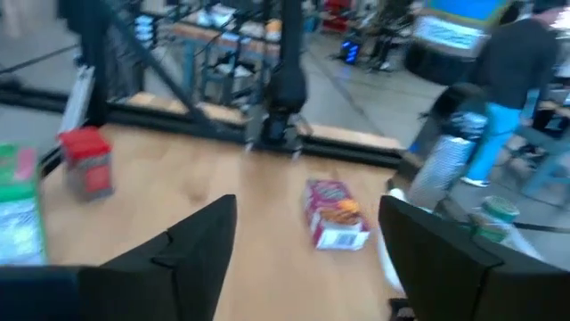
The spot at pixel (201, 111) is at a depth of 59.9 cm.
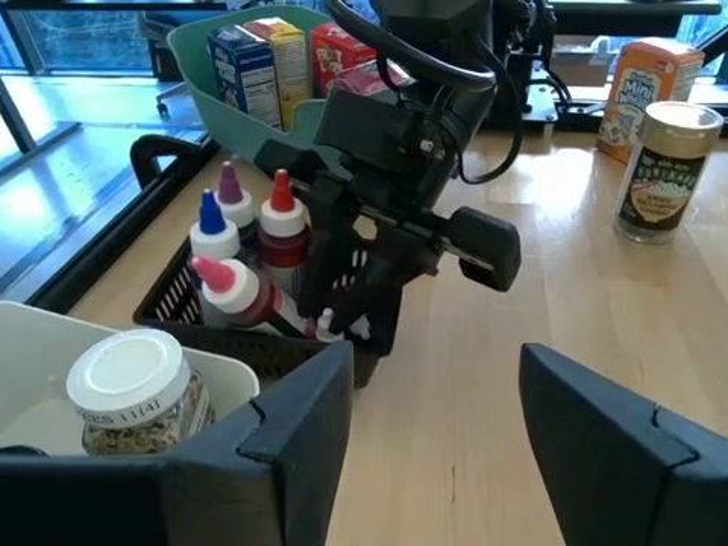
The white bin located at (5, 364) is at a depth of 30.5 cm.
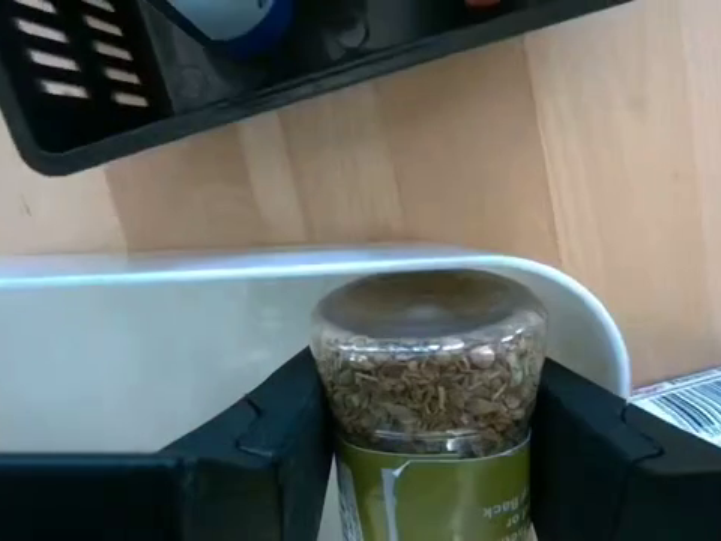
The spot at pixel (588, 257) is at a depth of 15.9 cm.
